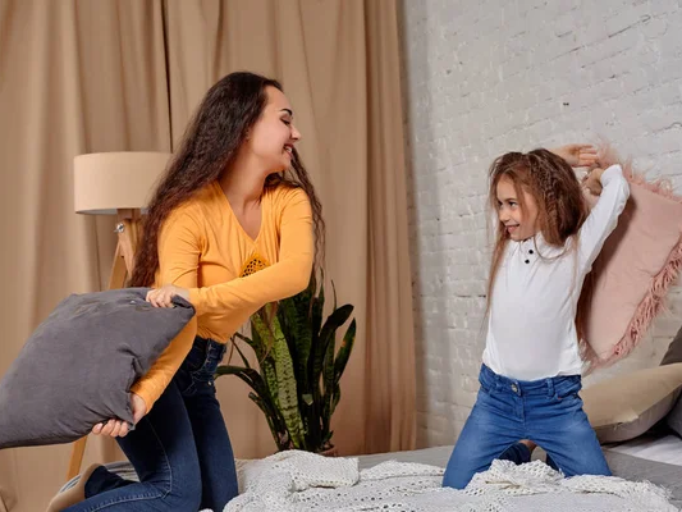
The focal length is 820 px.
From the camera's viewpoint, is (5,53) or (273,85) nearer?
(273,85)

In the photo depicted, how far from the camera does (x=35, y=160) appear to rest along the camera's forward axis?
3.51m

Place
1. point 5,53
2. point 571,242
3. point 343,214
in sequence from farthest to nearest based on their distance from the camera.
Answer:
1. point 343,214
2. point 5,53
3. point 571,242

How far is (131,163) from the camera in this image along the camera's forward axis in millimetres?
3062

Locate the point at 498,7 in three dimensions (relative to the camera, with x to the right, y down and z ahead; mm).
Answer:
(698, -1104, 3617)

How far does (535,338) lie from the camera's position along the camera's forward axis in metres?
2.03

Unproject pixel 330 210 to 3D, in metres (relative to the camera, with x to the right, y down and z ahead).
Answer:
(-0.05, -0.23, 4.11)

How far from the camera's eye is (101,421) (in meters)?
1.59

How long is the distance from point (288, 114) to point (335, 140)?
2.12m

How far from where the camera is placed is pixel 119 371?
160 centimetres

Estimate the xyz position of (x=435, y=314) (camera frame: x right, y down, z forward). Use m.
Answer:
(0.48, 0.30, 4.15)

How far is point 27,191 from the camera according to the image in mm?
3530

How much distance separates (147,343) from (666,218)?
4.21ft

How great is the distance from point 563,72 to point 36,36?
222 cm

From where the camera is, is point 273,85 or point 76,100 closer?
point 273,85

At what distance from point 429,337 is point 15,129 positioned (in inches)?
86.4

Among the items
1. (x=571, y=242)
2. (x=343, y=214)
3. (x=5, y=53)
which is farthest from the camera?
(x=343, y=214)

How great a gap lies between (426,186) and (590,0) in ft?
4.44

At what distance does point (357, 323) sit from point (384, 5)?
64.9 inches

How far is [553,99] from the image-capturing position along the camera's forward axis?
330 centimetres

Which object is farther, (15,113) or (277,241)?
(15,113)

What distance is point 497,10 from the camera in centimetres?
363

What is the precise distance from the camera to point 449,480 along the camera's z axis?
2001 mm
